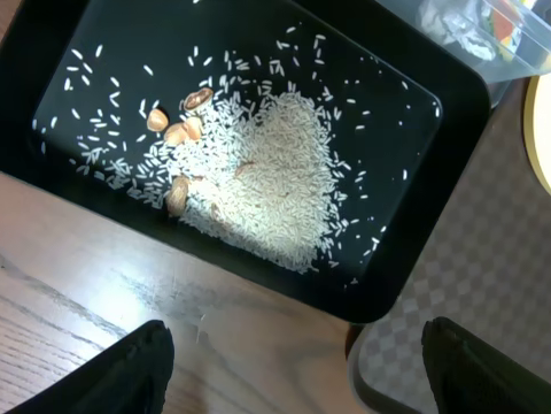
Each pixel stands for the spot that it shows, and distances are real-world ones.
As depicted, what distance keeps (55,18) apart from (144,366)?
22.0 centimetres

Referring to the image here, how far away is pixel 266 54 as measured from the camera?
0.830 ft

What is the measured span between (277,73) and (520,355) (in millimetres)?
324

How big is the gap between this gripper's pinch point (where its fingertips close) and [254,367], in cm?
21.2

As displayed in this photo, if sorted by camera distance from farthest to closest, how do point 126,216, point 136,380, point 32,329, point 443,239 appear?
point 443,239
point 32,329
point 126,216
point 136,380

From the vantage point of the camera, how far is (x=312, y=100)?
0.26 m

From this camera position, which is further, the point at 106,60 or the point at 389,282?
the point at 389,282

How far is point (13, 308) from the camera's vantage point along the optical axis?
0.826ft

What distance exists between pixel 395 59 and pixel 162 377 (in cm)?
25.1

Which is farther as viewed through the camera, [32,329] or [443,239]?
[443,239]

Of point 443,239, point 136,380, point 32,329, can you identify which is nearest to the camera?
point 136,380

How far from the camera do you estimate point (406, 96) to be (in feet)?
0.90

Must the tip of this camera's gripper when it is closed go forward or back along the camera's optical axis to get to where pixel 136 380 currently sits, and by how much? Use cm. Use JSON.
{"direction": "back", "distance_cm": 1.9}

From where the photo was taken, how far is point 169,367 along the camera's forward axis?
9.7 cm

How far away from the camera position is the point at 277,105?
25.8 cm

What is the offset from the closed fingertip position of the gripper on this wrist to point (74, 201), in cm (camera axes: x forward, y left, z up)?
(11.7, 11.5, 3.7)

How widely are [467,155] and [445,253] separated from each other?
8.7 centimetres

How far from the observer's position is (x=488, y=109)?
0.791ft

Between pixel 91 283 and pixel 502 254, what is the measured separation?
321mm

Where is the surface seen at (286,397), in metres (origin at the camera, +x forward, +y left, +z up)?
(0.295, -0.009, -0.151)

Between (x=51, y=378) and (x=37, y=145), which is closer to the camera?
(x=37, y=145)

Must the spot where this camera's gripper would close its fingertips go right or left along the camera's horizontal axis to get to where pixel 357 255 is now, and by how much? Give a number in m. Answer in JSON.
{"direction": "right", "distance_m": 0.059}

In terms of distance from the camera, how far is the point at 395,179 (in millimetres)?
281

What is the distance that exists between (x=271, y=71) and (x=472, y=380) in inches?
8.96

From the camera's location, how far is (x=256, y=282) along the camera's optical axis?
0.24m

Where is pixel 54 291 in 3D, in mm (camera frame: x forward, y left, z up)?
(255, 147, -56)

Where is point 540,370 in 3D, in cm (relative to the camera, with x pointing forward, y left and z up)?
(33.0, -24.6, -15.2)
